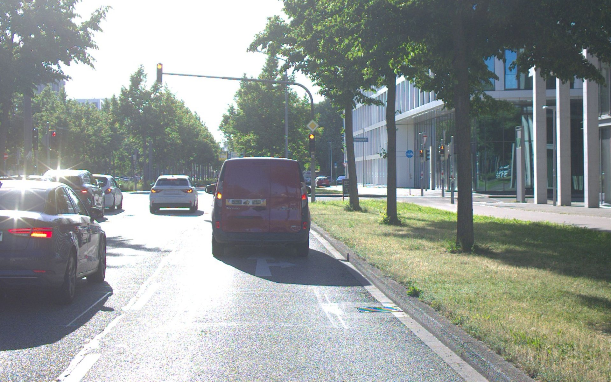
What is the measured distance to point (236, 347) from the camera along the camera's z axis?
9.05 metres

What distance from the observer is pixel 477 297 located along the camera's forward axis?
11520 millimetres

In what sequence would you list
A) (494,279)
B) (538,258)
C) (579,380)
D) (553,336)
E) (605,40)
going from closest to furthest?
(579,380) → (553,336) → (494,279) → (538,258) → (605,40)

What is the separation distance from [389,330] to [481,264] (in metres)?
5.50

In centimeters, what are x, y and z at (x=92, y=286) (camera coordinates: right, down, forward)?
(-267, 125, 1382)

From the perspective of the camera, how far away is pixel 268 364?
8250 mm

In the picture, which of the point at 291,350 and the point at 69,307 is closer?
the point at 291,350

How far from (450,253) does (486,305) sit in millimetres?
6734

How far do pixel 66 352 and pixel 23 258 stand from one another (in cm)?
249

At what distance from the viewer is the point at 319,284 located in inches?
574

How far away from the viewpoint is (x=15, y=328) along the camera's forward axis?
1022cm

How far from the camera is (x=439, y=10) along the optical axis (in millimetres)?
19206

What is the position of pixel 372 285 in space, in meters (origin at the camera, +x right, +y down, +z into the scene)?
(0.92, 1.30, 14.49)

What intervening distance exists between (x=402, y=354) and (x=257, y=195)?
10.1 m

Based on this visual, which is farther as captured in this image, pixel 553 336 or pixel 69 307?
pixel 69 307

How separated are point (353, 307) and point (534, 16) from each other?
7242 millimetres

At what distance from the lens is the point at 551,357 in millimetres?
7945

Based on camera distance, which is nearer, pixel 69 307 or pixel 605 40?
pixel 69 307

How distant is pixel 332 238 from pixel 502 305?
12504 millimetres

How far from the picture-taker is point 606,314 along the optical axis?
35.2 feet

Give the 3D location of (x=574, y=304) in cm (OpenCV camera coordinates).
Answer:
(284, 123, 1146)

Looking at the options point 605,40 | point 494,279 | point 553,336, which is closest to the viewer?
point 553,336

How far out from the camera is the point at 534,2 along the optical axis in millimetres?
17496
